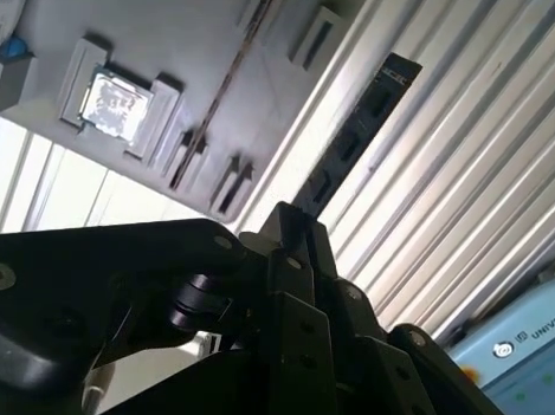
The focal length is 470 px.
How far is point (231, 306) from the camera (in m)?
0.110
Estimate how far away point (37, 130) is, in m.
0.306
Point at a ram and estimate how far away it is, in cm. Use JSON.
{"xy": [356, 131], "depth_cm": 14.4}
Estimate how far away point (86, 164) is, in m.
0.326
